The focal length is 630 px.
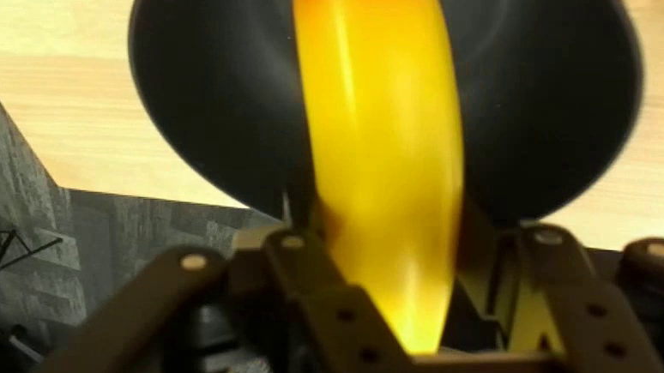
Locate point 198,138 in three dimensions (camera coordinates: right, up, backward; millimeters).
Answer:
(-51, 18, -238)

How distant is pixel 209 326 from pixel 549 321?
5.8 cm

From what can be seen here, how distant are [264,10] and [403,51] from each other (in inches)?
4.83

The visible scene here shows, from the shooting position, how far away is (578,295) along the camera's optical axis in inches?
4.01

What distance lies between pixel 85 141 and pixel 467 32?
8.90 inches

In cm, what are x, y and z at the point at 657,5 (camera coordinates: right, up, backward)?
(11.6, 6.5, -23.5)

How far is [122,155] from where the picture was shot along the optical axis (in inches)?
14.22

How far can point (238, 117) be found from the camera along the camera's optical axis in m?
0.25

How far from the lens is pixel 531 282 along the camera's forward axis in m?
0.11

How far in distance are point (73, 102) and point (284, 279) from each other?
26.9 cm

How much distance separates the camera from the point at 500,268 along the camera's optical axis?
0.442 ft

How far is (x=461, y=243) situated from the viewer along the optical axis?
150 mm

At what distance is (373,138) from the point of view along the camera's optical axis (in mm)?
137

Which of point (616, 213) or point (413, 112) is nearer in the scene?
point (413, 112)

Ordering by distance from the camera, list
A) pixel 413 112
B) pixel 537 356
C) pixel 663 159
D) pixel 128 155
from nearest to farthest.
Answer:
pixel 537 356 → pixel 413 112 → pixel 663 159 → pixel 128 155

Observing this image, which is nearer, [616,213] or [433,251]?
[433,251]

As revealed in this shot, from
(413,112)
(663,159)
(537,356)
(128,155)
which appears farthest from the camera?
(128,155)

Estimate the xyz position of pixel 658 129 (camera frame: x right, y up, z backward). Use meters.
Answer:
(0.136, 0.024, -0.273)

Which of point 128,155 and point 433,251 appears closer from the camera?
point 433,251

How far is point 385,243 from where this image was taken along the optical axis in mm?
140

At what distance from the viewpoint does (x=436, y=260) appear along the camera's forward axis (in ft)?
0.47

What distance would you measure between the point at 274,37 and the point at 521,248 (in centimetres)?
16.1

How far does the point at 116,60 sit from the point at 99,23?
0.02 m
